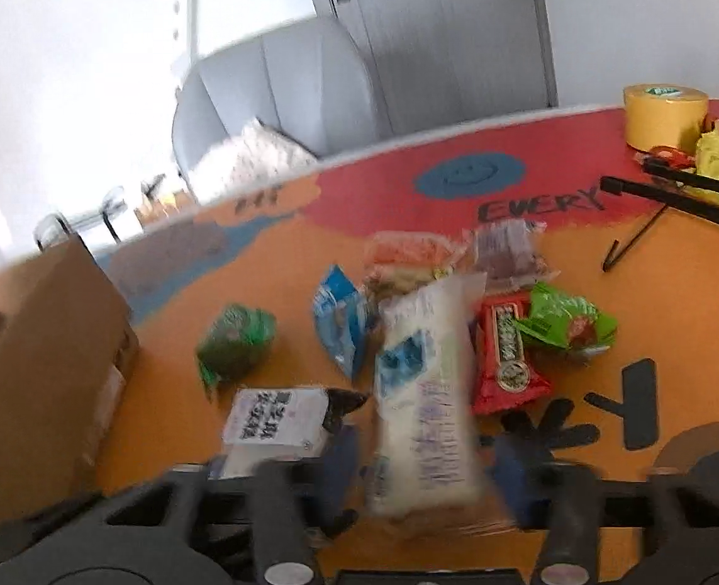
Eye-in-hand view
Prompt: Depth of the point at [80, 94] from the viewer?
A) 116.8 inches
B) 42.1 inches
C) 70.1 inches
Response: C)

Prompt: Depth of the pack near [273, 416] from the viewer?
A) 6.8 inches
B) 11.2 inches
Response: A)

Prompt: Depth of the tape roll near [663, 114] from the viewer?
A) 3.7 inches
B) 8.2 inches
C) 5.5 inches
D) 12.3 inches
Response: D)

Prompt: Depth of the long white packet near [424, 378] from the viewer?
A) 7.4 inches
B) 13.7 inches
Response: A)

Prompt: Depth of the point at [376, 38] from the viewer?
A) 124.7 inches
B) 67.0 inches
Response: B)

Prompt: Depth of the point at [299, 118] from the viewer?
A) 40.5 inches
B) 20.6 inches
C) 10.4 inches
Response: A)

